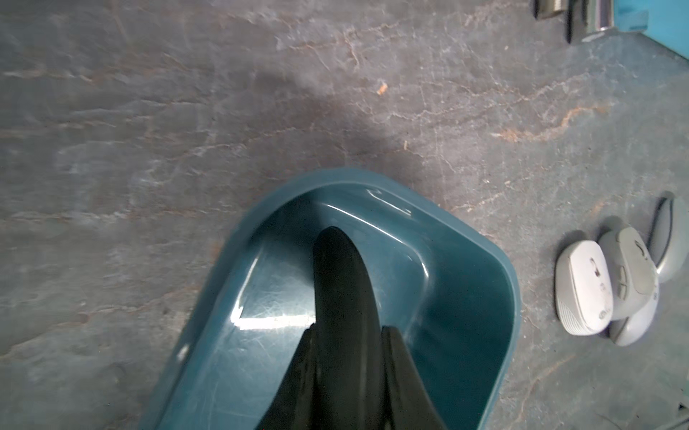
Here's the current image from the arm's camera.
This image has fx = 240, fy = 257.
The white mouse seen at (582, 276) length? 9.0cm
